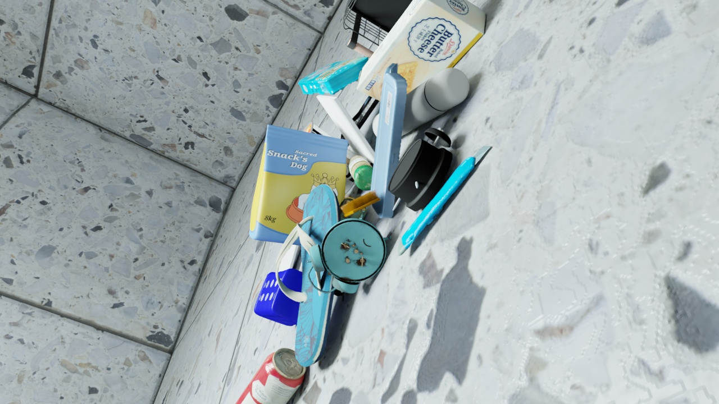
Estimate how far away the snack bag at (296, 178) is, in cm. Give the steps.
Edges: (303, 131), (281, 243)
True size across the view ≈ 20.7 cm
Apparent size = √((303 − 281)² + (243 − 131)²) = 114 px
Focal length ≈ 520 px
Distance = focal length × true size / apparent size = 520 × 20.7 / 114 = 94.4 cm
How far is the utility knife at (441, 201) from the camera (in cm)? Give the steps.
Edges: (484, 145), (399, 250)
True size across the view ≈ 16.2 cm
Apparent size = √((484 − 399)² + (250 − 145)²) = 135 px
Distance = focal length × true size / apparent size = 520 × 16.2 / 135 = 62.4 cm
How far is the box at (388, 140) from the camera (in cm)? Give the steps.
Edges: (396, 65), (380, 218)
True size across the view ≈ 22.5 cm
Apparent size = √((396 − 380)² + (218 − 65)²) = 154 px
Distance = focal length × true size / apparent size = 520 × 22.5 / 154 = 76.0 cm
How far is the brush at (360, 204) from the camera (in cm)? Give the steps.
Edges: (342, 213), (376, 194)
True size across the view ≈ 5.9 cm
Apparent size = √((376 − 342)² + (213 − 194)²) = 39 px
Distance = focal length × true size / apparent size = 520 × 5.9 / 39 = 78.7 cm
